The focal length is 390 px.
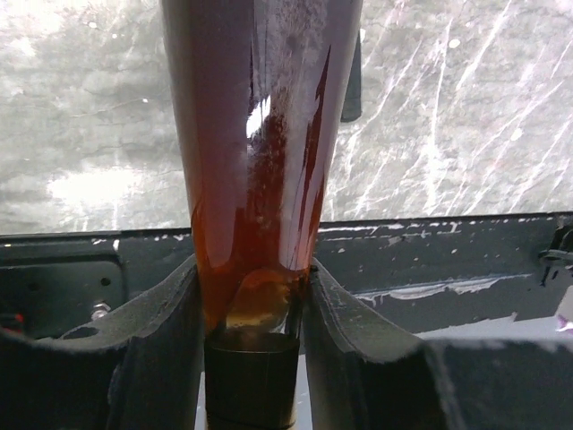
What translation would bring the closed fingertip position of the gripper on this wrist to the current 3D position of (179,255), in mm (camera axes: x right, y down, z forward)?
(-61, 9, 108)

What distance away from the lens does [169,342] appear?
7.8cm

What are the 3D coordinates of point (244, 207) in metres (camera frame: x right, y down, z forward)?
(-0.011, -0.002, 0.105)

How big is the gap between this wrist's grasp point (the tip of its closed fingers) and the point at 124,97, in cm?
13.4

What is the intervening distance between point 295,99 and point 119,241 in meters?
0.187

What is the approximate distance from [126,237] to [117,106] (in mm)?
82

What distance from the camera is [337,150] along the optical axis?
0.275m

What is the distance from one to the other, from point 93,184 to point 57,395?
20.7 centimetres

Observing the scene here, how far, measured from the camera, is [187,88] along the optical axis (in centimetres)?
9.9

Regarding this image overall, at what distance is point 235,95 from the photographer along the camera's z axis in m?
0.097

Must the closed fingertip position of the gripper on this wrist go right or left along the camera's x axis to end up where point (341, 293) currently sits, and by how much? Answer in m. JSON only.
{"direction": "right", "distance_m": 0.025}

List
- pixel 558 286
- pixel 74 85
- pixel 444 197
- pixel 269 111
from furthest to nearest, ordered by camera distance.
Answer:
pixel 558 286
pixel 444 197
pixel 74 85
pixel 269 111

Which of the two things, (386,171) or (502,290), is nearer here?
(386,171)

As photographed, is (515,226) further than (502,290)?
No

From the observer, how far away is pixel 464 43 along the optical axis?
10.98 inches

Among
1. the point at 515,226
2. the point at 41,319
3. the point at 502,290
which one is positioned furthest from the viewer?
the point at 502,290

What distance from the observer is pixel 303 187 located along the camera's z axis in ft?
0.358

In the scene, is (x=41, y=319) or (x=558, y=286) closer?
(x=41, y=319)

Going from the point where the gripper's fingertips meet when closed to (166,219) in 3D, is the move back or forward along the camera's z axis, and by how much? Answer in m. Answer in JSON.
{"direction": "forward", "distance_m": 0.101}

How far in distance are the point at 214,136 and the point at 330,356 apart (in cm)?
6.0

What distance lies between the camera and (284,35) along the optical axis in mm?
94

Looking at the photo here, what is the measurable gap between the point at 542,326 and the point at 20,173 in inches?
20.88

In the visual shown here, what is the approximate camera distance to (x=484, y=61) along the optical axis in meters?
0.291

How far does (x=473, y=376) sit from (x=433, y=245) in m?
0.332

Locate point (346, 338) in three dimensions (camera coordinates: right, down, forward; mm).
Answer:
(11, 23, 73)

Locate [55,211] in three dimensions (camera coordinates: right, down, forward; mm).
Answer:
(-138, -2, 224)

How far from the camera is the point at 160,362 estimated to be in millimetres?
72
